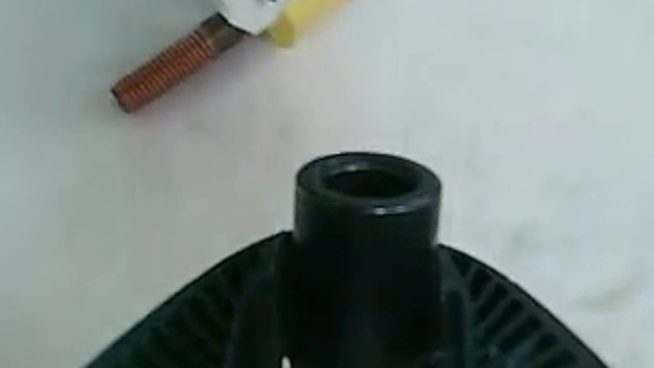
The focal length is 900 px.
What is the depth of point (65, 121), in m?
0.24
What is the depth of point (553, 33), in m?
0.26
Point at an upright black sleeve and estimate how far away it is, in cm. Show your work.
Pixel: (367, 305)
Endpoints: (285, 302), (441, 302)
Apparent span = 441 - 285 = 156 px
Real span ~ 2.2 cm
Distance = focal length * real span / apparent span = 900 * 2.2 / 156 = 12.7 cm
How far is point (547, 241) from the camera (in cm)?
23.5
